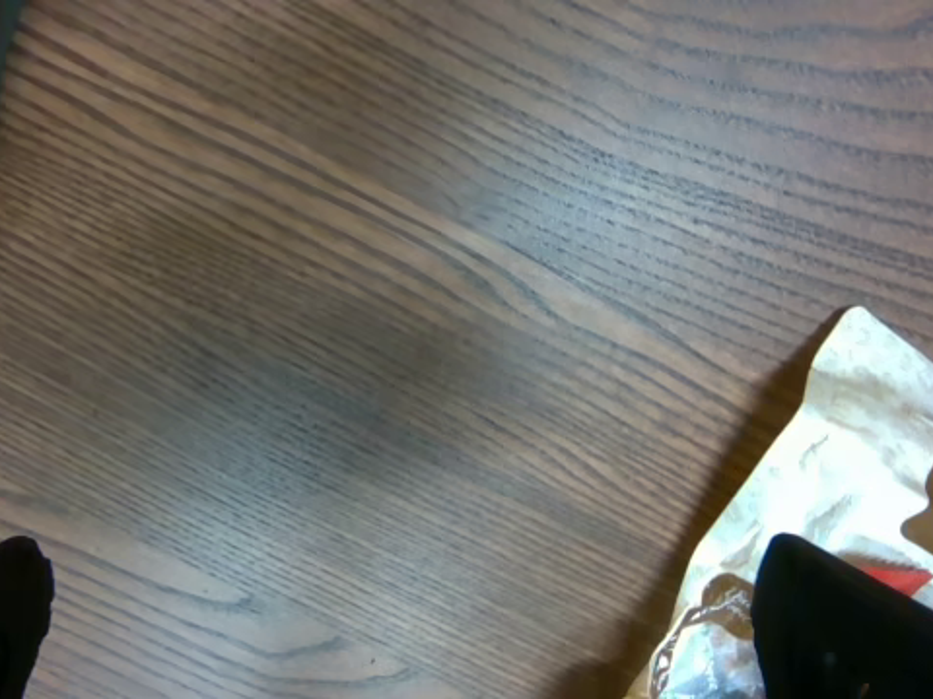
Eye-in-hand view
the beige bag at (x=873, y=482) side relative to gripper (left/right): right
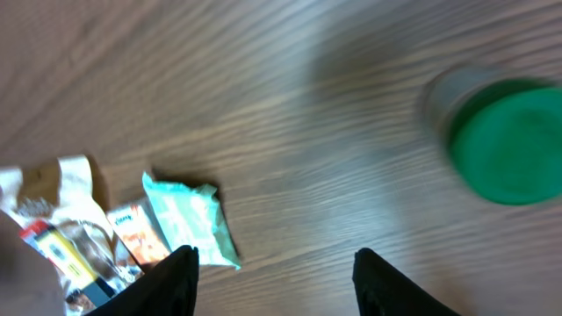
the crinkly green packet at (x=188, y=211) side relative to gripper (left/right): left
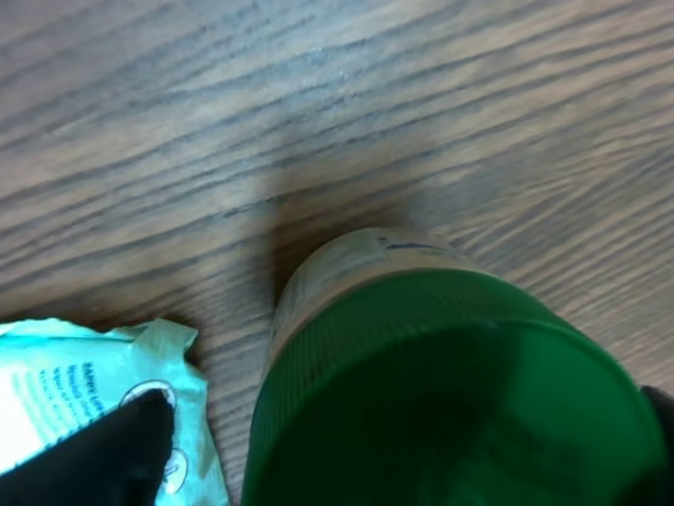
the crinkly green packet at (x=35, y=374) side relative to gripper (left/right): left
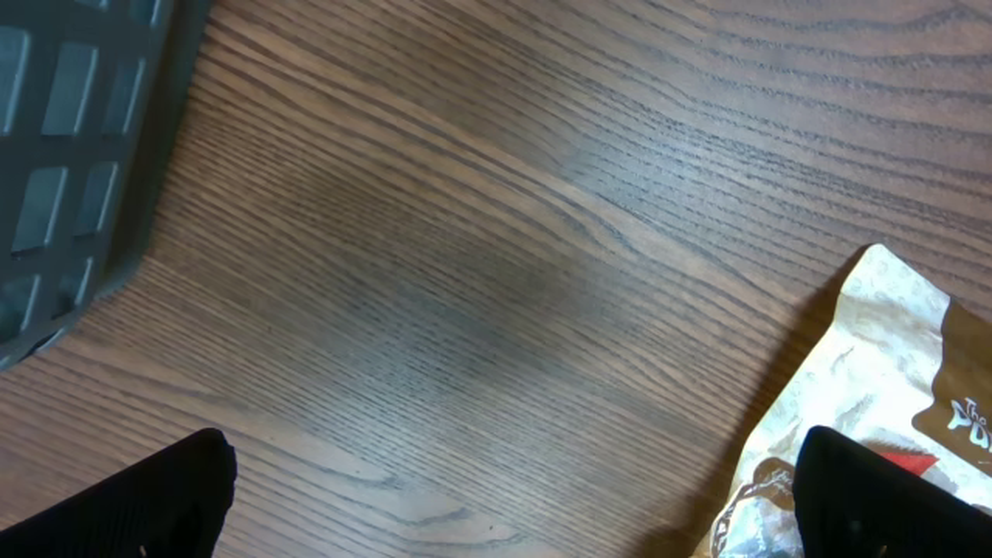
the beige bag at (x=890, y=385) side relative to gripper (left/right): right
